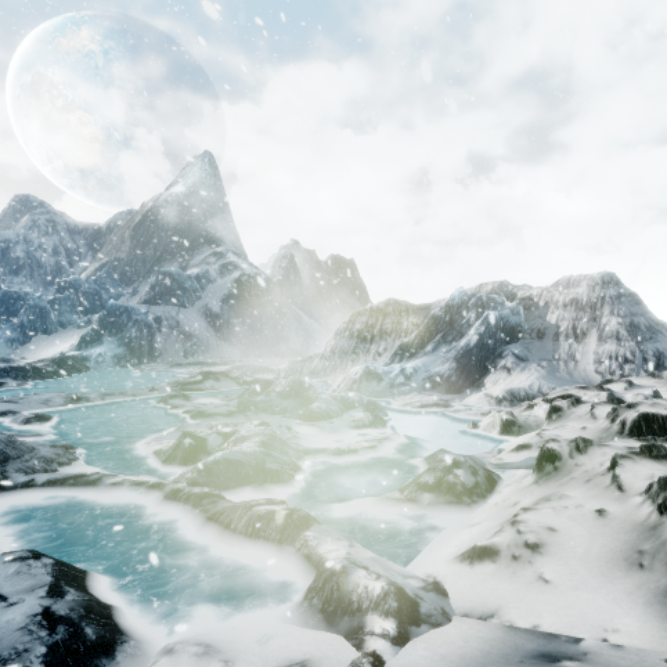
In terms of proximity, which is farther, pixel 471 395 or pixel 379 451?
pixel 471 395

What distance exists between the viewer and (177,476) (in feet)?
24.5

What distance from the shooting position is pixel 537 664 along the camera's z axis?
2.88m

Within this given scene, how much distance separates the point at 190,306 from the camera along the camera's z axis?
4913 centimetres

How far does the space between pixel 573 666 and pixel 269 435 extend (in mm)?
7299

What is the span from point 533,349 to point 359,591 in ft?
60.3

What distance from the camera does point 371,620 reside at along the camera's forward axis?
3597mm

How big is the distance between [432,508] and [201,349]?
131 feet

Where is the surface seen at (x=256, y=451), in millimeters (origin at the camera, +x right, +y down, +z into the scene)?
(-1433, 2216, 8250)

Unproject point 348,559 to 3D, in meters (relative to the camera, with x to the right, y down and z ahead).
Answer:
(0.15, 2.34, 4.55)

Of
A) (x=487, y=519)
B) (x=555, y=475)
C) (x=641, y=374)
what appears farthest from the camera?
(x=641, y=374)

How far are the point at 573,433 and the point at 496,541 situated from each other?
5392 mm

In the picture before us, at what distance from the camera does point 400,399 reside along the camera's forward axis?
1746 centimetres

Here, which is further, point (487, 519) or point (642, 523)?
point (487, 519)

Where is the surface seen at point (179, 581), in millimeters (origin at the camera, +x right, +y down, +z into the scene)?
(-1724, 2781, 4929)

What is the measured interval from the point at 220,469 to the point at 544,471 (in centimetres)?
513

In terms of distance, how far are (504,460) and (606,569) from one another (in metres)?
4.86

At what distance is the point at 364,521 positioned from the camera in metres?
6.29

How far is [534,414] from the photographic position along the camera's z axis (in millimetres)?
11618

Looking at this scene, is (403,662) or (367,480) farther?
(367,480)

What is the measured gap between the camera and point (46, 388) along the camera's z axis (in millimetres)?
22854

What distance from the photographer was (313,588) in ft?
13.8

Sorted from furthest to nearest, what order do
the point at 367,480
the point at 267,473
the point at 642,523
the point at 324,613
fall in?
the point at 367,480, the point at 267,473, the point at 642,523, the point at 324,613
